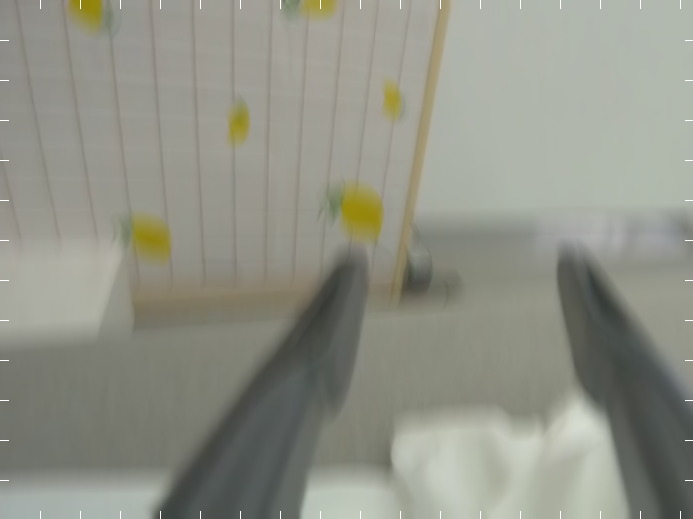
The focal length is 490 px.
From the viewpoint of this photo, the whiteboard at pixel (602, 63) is 1013 mm away.
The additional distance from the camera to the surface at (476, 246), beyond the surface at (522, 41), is 303 mm.
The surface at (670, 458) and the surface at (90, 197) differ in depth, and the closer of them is the surface at (670, 458).
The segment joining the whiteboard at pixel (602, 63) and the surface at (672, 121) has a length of 328 mm.
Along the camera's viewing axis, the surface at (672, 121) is 1149 mm out.
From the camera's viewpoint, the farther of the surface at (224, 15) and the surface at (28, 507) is the surface at (224, 15).
